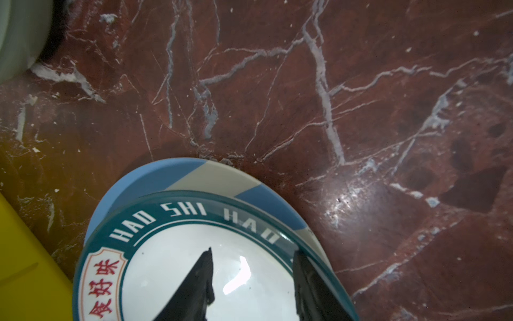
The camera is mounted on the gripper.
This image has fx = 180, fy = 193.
Question: Is the plate near (145,246) still farther away than 40 mm along the line the tool tip is pointing?
Answer: nope

Question: Is the plate near (145,246) right of the gripper or left of it?
Answer: left

